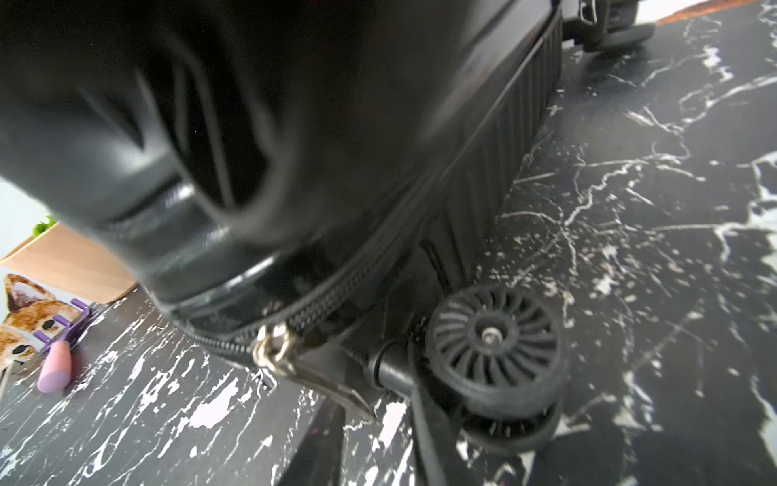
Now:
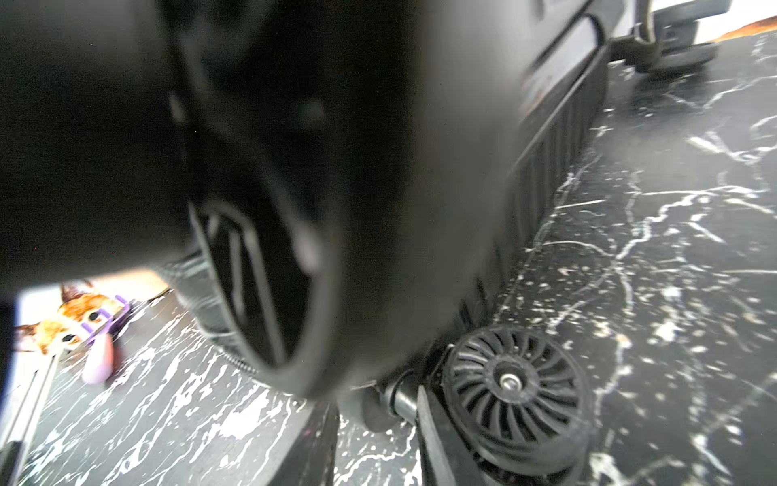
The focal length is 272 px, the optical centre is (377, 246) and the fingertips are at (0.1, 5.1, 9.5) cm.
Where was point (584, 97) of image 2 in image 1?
[541, 71]
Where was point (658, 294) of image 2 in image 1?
[598, 253]
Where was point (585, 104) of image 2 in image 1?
[541, 79]
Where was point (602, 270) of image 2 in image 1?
[552, 236]
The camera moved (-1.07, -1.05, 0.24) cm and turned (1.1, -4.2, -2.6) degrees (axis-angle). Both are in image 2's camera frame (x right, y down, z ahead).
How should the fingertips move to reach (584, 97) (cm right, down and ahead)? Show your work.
Match in image 1: (541, 71)
Lens distortion: small, but non-square pixels can throw off triangulation
Depth by eye ≈ 20.4 cm
Right of the camera ≈ 15.6 cm
Down from the camera ≈ -10.4 cm
Offset = (right, down, depth) - fingertips = (15.6, -10.4, 20.4) - (0.1, 5.1, 9.5) = (15.5, -15.5, 10.9) cm
Is that point where the fingertips would close? no
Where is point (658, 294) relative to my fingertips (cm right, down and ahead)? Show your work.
Match in image 1: (598, 253)
Lens distortion: small
Without the rotation = (598, 253) rotated by (-1.1, 4.2, 2.6) degrees = (633, 270)
Shift in x = 633 - 658 = -25 px
Pixels from centre = 633 - 377 = 256 px
Depth = (focal length · move right - pixels from centre · move ahead) / shift = (272 · (-1.07) - 256 · 0.24) / (-25) = (-291.04 - 61.44) / (-25) = -352.48 / (-25) = 14.1 cm
Right of the camera ≈ 14.6 cm
Down from the camera ≈ 2.3 cm
Offset = (right, down, depth) - fingertips = (14.6, 2.3, 14.1) - (0.1, 5.1, 9.5) = (14.5, -2.8, 4.6) cm
Is that point where the fingertips would close? no
